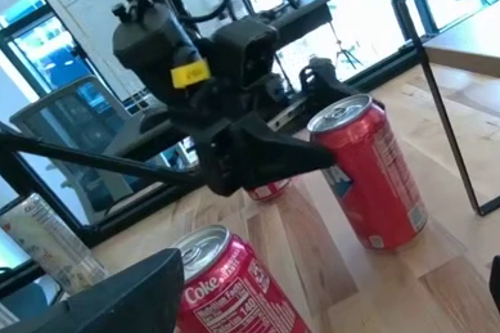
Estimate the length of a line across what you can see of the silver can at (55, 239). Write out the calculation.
Physical size ≈ 5.9 cm
Edges: (35, 261), (68, 227)
Size in the image = √((68 - 35)² + (261 - 227)²) = 47 px
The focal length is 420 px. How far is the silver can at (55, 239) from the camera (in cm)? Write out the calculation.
Distance from the camera = focal length · physical size / size in the image = 420 · 5.9 / 47 = 52.7 cm
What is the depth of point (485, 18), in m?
0.262
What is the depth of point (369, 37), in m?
3.344
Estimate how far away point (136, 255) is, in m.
0.642
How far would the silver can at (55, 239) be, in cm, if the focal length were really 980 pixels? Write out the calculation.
Distance from the camera = focal length · physical size / size in the image = 980 · 5.9 / 47 = 123.0 cm
